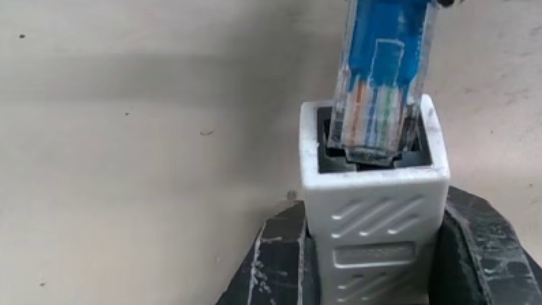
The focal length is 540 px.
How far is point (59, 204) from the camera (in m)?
0.107
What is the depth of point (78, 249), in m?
0.101
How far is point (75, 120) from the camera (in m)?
0.123
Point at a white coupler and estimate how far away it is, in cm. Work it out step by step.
Pixel: (375, 217)
Endpoints: (305, 206), (445, 198)
Span in the image = √((445 - 305)² + (206 - 198)²) = 140 px
Actual span ≈ 2.0 cm
Distance from the camera = focal length · actual span / span in the image = 540 · 2.0 / 140 = 7.7 cm
